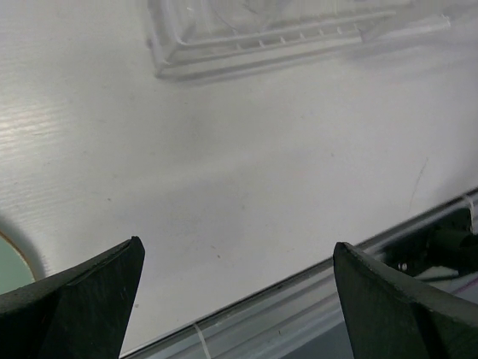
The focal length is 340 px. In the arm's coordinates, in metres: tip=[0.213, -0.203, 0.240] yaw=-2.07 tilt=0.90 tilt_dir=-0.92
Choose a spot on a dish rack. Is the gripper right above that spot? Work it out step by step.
Dish rack: at (197, 38)
Going straight down, the gripper lands at: (147, 206)
Error right in the image: about 0.053 m
Error up in the image: about 0.180 m
Image right, in the arm's axes = (cos(yaw), sin(yaw)) = (cos(-2.07), sin(-2.07)) = (-0.479, -0.878)
Image up, in the arm's axes = (-sin(yaw), cos(yaw)) = (0.878, -0.479)
Move = error right * image right + error up * image up = 0.053 * (-0.479, -0.878) + 0.180 * (0.878, -0.479) = (0.133, -0.133) m
Target = tip + move = (0.213, -0.203) + (0.133, -0.133) = (0.346, -0.336) m
Distance to move = sqrt(0.133^2 + (-0.133)^2) = 0.188 m
Lined up (within 0.02 m)? 0.188 >= 0.02, so no
